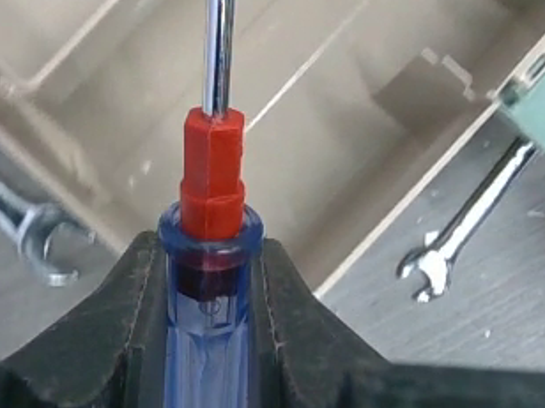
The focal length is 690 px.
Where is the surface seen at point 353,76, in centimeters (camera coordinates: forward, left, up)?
(42.3, -4.8, 7.7)

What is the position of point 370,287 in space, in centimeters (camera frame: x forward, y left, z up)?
(41.7, -5.7, -4.8)

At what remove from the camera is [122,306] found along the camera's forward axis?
0.100m

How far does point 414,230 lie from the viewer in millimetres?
422

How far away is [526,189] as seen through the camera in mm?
430

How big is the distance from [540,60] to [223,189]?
247 mm

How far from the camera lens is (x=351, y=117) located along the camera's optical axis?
1.382ft

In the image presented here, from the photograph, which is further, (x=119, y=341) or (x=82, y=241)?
(x=82, y=241)

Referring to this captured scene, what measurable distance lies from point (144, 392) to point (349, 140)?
35.1 cm

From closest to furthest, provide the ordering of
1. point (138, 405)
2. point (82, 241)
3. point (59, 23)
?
point (138, 405) < point (59, 23) < point (82, 241)

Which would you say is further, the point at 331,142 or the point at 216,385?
the point at 331,142

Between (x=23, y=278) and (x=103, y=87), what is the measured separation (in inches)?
4.86

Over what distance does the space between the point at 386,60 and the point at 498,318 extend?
166 millimetres

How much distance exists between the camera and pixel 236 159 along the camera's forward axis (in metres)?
0.123

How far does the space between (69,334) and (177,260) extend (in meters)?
0.040

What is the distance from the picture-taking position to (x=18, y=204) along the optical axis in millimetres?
404

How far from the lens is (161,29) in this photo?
41.6cm

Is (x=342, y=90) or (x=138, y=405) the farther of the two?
(x=342, y=90)

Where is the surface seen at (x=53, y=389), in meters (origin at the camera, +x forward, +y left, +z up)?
(0.040, 0.013, -0.011)

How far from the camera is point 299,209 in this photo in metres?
0.414

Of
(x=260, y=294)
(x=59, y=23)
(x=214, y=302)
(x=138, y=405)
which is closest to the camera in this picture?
(x=138, y=405)

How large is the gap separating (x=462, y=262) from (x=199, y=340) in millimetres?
314

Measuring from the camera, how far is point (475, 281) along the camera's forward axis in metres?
0.422
